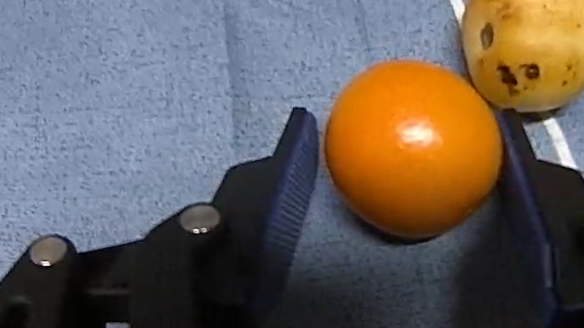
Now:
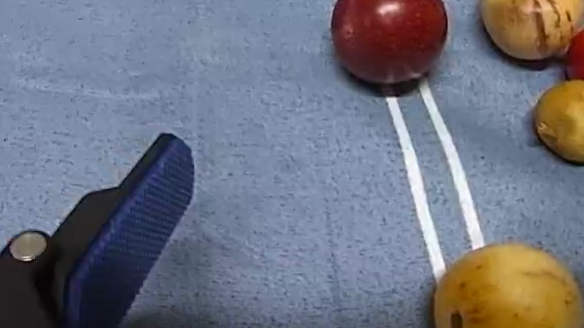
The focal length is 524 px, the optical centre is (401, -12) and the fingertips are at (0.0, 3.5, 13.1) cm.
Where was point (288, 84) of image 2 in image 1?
out of view
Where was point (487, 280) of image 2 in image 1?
out of view
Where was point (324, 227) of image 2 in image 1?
out of view
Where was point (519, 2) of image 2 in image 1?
out of view
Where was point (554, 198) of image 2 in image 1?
out of view
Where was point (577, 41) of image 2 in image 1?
out of view
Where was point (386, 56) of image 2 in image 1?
out of view
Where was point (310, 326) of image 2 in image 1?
[340, 68]
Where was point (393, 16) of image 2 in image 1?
out of view
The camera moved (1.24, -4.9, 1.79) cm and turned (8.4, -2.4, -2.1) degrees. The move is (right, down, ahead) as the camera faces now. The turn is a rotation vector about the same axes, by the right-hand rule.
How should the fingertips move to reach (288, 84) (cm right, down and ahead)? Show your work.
In image 1: out of view, so can't triangulate
Depth by eye ≈ 17.2 cm
Right of the camera ≈ -3.8 cm
Down from the camera ≈ 3.3 cm
Offset = (right, down, depth) - fingertips = (-3.8, 3.3, 17.2) - (0.0, 3.5, 13.1) = (-3.8, -0.2, 4.1) cm
Between the fingers? no
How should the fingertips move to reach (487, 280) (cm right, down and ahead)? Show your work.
In image 1: out of view, so can't triangulate
Depth by eye ≈ 10.4 cm
Right of the camera ≈ 1.9 cm
Down from the camera ≈ 6.6 cm
Offset = (right, down, depth) - fingertips = (1.9, 6.6, 10.4) - (0.0, 3.5, 13.1) = (1.9, 3.1, -2.7) cm
Between the fingers? no
